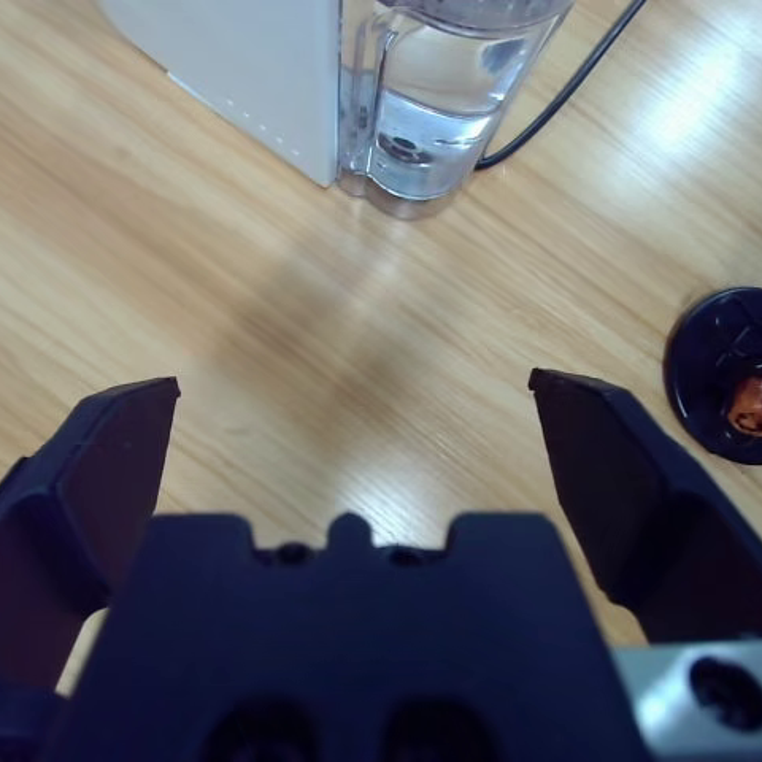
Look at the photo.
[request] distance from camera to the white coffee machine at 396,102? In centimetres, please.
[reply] Roughly 20.0 cm.
